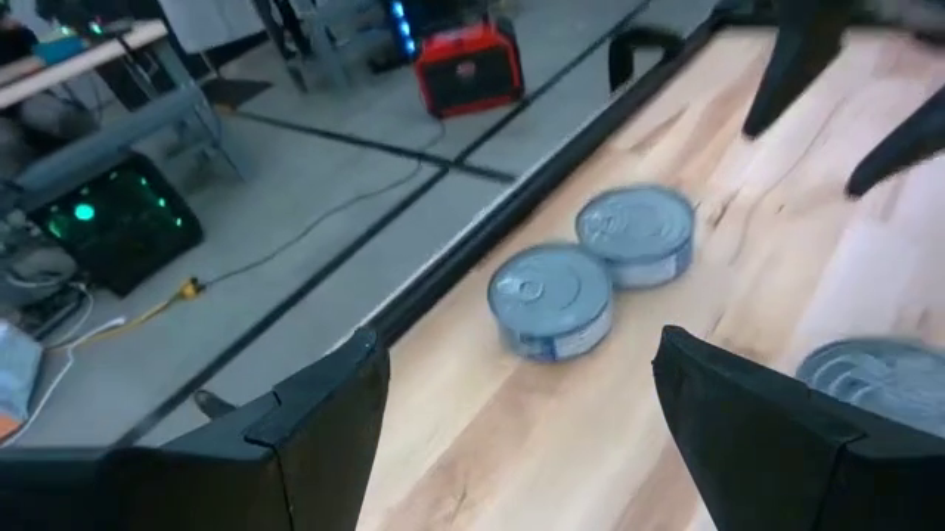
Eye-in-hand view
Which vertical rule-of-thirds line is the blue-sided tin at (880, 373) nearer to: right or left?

right

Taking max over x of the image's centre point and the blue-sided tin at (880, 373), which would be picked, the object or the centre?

the object

